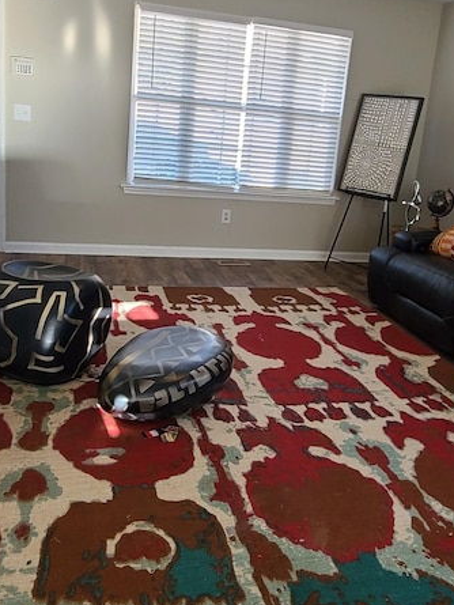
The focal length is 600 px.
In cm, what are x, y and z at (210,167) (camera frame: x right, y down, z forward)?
(-14, -120, 522)

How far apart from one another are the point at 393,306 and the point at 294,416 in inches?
66.1

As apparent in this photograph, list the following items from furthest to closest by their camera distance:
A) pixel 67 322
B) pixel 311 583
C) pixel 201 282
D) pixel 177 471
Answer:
pixel 201 282
pixel 67 322
pixel 177 471
pixel 311 583

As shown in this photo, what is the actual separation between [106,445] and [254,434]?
0.61 meters

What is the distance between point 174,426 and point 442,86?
432 centimetres

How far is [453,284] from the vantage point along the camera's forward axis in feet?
11.3

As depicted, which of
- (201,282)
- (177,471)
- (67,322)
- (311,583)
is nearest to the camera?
(311,583)

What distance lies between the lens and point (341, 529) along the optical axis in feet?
6.63

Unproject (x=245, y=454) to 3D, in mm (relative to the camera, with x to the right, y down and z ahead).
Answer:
(77, 597, 2394)

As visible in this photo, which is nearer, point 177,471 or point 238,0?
point 177,471

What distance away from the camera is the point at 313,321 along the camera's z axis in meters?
3.92

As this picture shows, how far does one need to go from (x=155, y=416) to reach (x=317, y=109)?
148 inches

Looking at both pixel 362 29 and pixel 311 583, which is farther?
pixel 362 29

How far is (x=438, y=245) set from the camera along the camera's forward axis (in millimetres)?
3999

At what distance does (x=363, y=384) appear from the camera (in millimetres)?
3077

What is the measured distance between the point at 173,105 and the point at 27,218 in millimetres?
1524

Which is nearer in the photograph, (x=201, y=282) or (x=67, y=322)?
(x=67, y=322)

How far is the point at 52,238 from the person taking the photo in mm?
5039

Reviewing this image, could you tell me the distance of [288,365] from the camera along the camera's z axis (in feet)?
10.6

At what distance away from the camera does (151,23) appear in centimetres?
471

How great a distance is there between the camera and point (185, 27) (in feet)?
15.7

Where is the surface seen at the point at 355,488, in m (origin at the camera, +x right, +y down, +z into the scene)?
(0.48, 0.69, 2.24)

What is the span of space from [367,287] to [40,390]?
270cm
